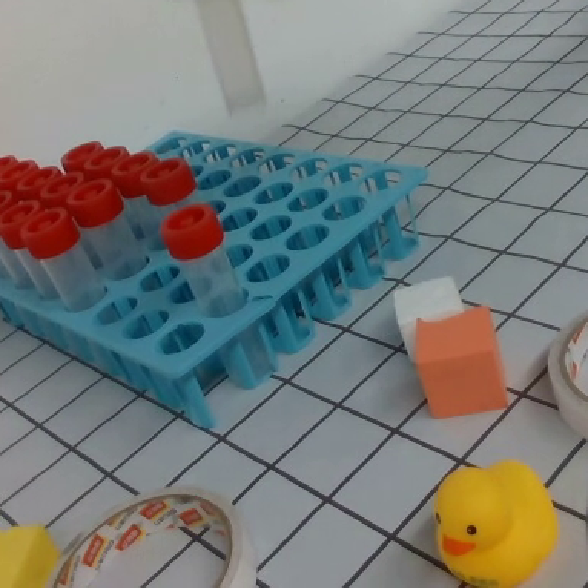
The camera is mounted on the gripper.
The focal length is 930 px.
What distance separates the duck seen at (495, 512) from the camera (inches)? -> 13.2 in
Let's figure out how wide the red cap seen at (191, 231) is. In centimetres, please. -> 2.8 cm
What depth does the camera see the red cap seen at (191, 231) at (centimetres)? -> 44.9 cm
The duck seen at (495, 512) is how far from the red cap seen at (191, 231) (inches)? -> 7.7 in
